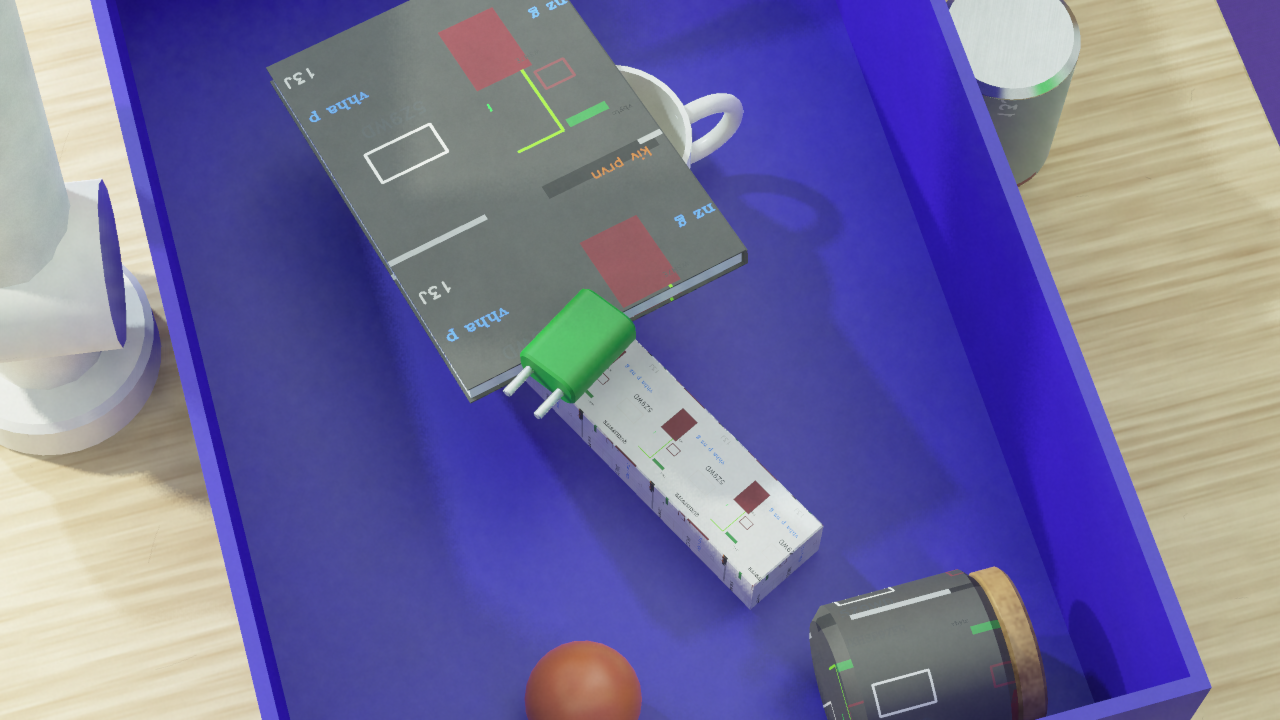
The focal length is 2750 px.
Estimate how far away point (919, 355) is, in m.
1.445
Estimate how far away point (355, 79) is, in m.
1.414
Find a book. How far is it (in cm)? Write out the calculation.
Pixel: (502, 173)
Opposite edges: (374, 248), (631, 87)
Apparent size = √((631 - 374)² + (248 - 87)²) = 303 px
True size ≈ 15.7 cm
Depth = focal length · true size / apparent size = 2750 · 15.7 / 303 = 142.5 cm
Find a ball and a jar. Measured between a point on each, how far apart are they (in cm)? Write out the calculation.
Ball: pixel (583, 685), depth ≈ 130.9 cm
Jar: pixel (930, 652), depth ≈ 128.6 cm
Difference in the image plane ≈ 16.4 cm
Depth difference = 130.9 - 128.6 = 2.3 cm
Straight-line distance = √(difference in the image plane² + depth difference²) = √(16.4² + 2.3²) = 16.6 cm
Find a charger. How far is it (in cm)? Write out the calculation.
Pixel: (575, 349)
Opposite edges: (542, 331), (593, 381)
Apparent size = √((593 - 542)² + (381 - 331)²) = 71 px
True size ≈ 3.4 cm
Depth = focal length · true size / apparent size = 2750 · 3.4 / 71 = 131.7 cm
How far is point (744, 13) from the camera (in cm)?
153.1
